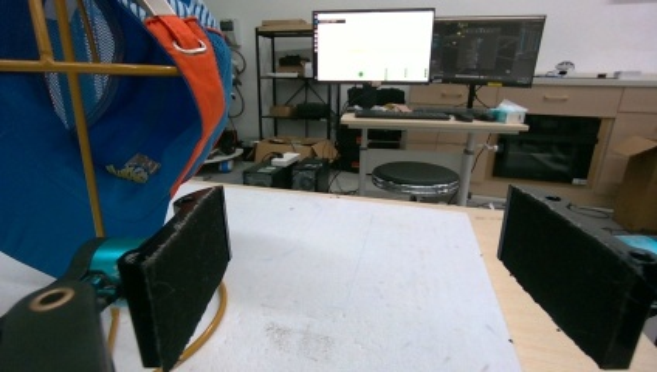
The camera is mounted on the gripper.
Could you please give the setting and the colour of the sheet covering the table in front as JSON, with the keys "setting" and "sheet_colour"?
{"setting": "indoor workspace", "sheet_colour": "white"}
I want to know how far pixel <543, 58> is from the camera. Roughly is fine. Write numbers in words.
two hundred seventy-one centimetres
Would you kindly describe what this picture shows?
Two black gripper jaws are open over a white-covered table, with a blue and orange fabric item on the left and a desk with two monitors and a round stool in the background.
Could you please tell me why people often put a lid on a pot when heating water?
A lid keeps the heat in, so the water boils faster.
quick q: the point seen at <116, 140> farther from cam than pixel <540, 169>? Answer yes or no.
no
From the camera, how far is pixel <315, 144>? Roughly is fine. Write numbers in words.
two hundred eighty-five centimetres
Compare the depth of pixel <637, 53> and pixel <442, 233>. Which is farther?
pixel <637, 53>
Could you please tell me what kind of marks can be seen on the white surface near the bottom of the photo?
Faint dark smudges
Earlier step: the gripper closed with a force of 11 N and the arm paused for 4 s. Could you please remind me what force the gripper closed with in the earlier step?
The gripper closed with a force of 11 N.
